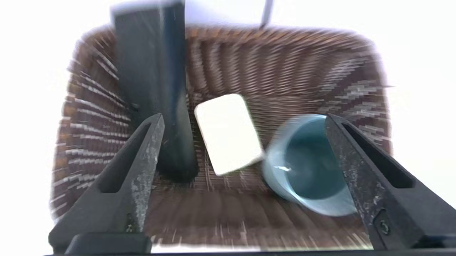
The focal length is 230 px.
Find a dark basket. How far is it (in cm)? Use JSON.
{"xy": [300, 72], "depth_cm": 27.8}
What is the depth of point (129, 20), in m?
0.195
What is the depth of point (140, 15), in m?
0.192
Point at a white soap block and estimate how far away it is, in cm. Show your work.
Position in the image: (225, 123)
Opposite edges: (216, 98), (241, 167)
Span in pixels = √((241 - 216)² + (167 - 98)²) = 73 px
Physical span ≈ 9.2 cm
Depth = focal length × physical span / span in pixels = 230 × 9.2 / 73 = 29.0 cm
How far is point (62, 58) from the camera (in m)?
0.352
